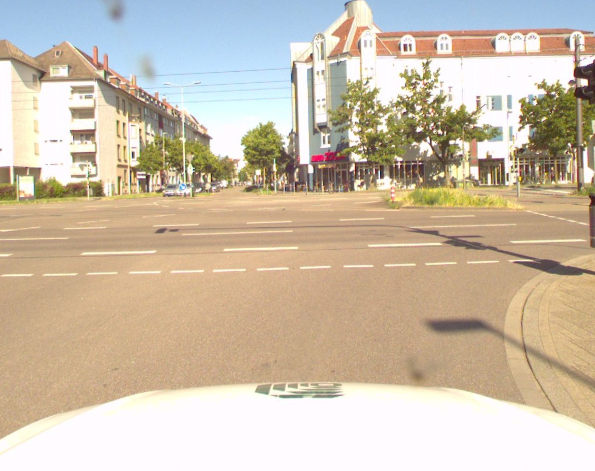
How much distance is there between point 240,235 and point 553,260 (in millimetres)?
7336

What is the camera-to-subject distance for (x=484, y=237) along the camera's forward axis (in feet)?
38.7

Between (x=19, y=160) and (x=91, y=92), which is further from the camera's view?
(x=91, y=92)

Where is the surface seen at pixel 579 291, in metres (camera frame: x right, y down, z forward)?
(3.36, 0.64, 6.46)

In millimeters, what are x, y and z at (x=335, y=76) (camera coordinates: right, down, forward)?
(3916, -16259, 53500)

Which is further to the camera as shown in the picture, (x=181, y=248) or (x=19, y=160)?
(x=19, y=160)

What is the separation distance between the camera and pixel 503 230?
42.8 ft

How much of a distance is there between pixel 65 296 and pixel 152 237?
6.51 m

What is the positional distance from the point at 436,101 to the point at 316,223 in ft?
119

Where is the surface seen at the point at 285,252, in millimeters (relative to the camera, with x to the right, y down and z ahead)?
(-236, 296, 10505)

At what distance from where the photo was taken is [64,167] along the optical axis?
6212 cm

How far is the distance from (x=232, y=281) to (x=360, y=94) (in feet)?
126

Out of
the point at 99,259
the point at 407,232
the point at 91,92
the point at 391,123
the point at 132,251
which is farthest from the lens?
the point at 91,92

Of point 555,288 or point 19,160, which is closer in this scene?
point 555,288

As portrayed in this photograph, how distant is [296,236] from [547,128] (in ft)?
119

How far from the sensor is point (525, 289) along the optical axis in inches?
270

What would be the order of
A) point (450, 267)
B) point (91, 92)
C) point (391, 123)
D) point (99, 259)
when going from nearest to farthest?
1. point (450, 267)
2. point (99, 259)
3. point (391, 123)
4. point (91, 92)

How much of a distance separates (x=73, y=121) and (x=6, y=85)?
939 cm

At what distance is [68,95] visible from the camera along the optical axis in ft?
201

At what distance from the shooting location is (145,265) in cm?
939

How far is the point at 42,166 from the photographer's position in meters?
62.1

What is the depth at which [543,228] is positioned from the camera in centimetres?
1334

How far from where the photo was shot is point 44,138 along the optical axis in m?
61.7
